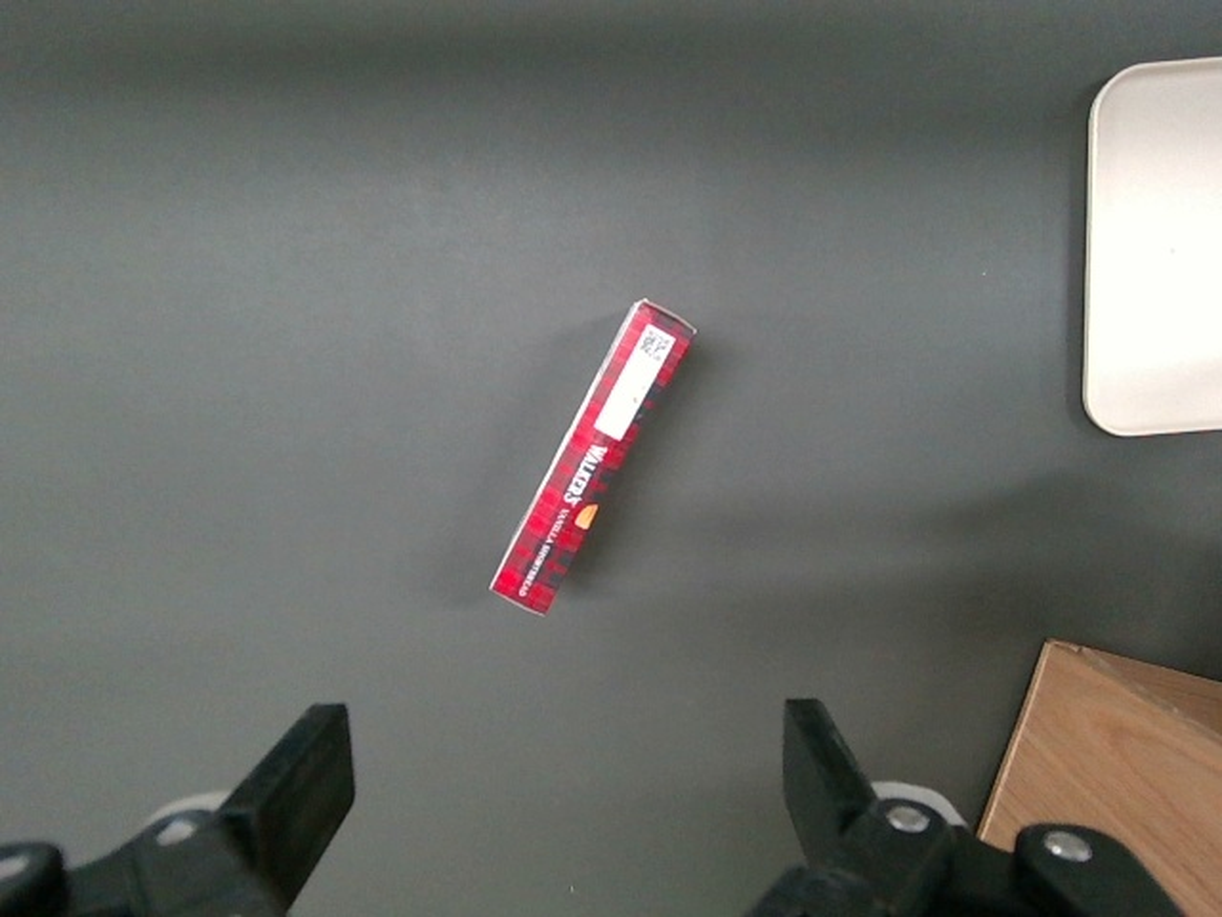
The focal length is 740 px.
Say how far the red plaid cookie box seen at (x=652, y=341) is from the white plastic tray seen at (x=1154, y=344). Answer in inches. 15.2
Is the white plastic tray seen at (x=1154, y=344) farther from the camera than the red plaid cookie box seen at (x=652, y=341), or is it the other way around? white plastic tray
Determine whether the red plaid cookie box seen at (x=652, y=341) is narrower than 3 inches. Yes.
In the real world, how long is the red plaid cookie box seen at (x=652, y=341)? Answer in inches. 8.4
